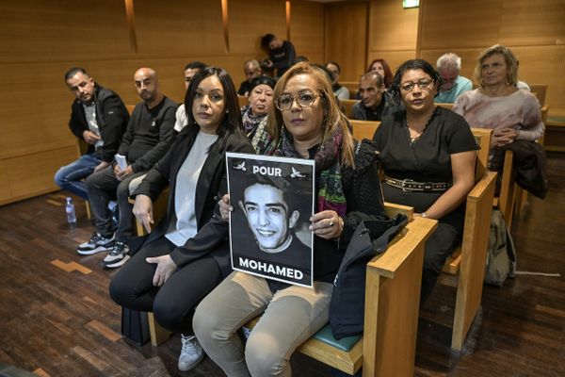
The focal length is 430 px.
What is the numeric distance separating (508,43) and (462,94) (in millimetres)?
3992

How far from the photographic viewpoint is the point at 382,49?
327 inches

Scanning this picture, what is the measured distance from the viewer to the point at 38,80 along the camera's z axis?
4.40 m

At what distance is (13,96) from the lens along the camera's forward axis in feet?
13.9

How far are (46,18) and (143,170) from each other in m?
2.55

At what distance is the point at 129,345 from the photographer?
6.85 ft

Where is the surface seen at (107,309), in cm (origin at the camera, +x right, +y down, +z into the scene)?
(-97, 67, 240)

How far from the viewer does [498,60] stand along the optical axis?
2592 mm

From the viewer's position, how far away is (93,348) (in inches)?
81.5

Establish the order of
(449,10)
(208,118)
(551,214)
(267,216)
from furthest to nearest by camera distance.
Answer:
1. (449,10)
2. (551,214)
3. (208,118)
4. (267,216)

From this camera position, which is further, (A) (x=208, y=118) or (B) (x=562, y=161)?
(B) (x=562, y=161)

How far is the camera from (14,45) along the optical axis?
4.19 metres

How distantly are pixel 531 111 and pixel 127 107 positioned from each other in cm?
323

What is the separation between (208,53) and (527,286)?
17.0 feet

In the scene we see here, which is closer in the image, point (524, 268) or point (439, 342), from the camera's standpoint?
point (439, 342)

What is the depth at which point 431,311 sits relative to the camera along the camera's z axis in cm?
230

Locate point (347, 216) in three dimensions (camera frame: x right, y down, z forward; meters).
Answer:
(0.21, 0.09, 1.40)

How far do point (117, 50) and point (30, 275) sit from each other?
10.4 feet

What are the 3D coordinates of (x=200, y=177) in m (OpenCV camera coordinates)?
(-0.33, -0.04, 1.75)

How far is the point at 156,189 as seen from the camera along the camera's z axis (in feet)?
6.43

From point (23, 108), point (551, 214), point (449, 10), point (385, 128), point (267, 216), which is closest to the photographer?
point (267, 216)

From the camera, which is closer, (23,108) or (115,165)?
(115,165)

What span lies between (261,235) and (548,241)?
2641mm
